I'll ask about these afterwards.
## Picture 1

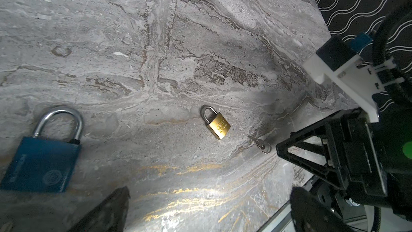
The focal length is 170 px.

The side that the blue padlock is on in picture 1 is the left.
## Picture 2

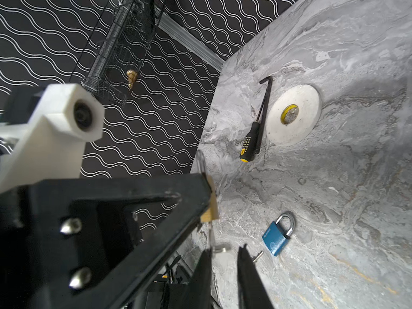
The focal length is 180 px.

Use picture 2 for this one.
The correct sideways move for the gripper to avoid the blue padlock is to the left.
